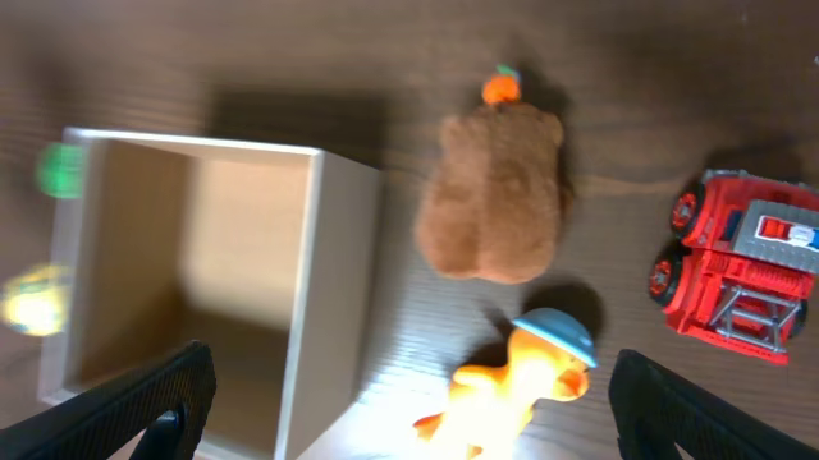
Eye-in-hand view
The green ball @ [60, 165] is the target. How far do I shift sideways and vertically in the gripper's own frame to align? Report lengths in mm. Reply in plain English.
The sideways and vertical offset from the gripper's axis to the green ball @ [60, 165] is 326 mm left and 35 mm down.
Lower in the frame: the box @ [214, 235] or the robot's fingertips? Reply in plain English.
The robot's fingertips are lower in the frame.
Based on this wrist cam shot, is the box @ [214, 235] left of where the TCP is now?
yes
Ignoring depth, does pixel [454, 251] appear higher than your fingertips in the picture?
Yes.
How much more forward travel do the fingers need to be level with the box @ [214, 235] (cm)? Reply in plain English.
The remaining forward travel before the fingers are even with the box @ [214, 235] is 25.7 cm.
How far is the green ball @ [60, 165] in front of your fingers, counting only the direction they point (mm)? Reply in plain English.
The forward offset of the green ball @ [60, 165] from the gripper's fingertips along the approach axis is 301 mm.
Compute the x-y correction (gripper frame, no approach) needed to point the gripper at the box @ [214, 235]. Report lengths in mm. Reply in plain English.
To line the gripper up with the box @ [214, 235] in its own frame, it should move 171 mm left and 87 mm down.
